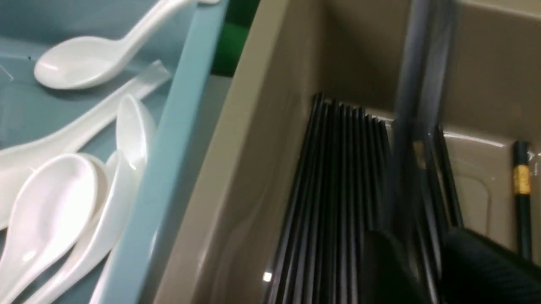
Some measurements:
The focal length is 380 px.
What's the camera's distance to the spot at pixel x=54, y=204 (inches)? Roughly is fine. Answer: 8 in.
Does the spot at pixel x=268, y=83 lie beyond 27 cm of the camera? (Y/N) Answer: N.
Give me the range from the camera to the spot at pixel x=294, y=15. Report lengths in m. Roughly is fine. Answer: 0.19 m.
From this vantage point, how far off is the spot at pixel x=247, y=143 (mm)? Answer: 156 mm.
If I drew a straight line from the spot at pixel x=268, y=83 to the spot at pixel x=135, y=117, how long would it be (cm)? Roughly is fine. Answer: 9 cm.
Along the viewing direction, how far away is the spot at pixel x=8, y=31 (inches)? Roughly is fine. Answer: 11 in.
